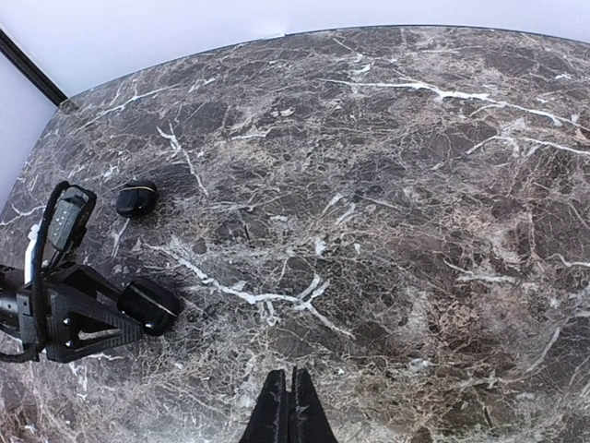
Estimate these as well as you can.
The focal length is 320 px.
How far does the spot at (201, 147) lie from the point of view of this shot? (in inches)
roughly 13.9 inches

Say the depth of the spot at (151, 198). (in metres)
roughly 0.324 metres

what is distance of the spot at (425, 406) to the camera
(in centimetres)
roughly 17.8 centimetres

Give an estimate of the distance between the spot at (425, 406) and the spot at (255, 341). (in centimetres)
roughly 13.7 centimetres

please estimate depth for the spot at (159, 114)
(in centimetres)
roughly 41.6 centimetres

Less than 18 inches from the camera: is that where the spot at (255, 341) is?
yes

